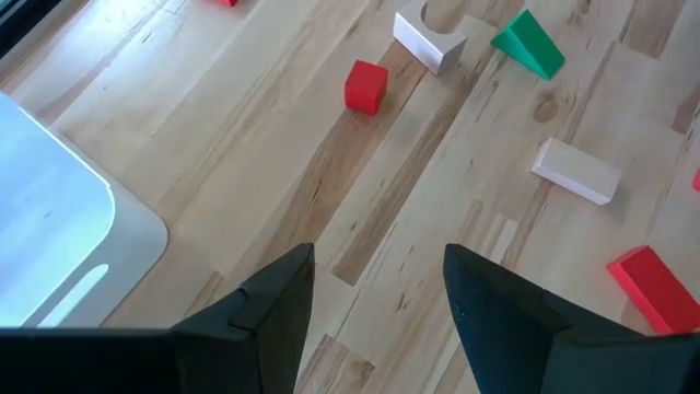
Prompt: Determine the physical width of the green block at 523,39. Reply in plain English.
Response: The green block at 523,39 has a width of 3.3cm.

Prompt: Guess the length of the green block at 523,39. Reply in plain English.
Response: The estimated length of the green block at 523,39 is 6.3cm.

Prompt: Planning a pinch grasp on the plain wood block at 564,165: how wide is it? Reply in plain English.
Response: Side to side, the width of the plain wood block at 564,165 is about 3.2cm.

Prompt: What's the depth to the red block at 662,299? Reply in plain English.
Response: The red block at 662,299 sits 25.1cm from the camera.

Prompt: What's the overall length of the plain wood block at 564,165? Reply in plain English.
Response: Physically, the plain wood block at 564,165 is about 6.2cm in length.

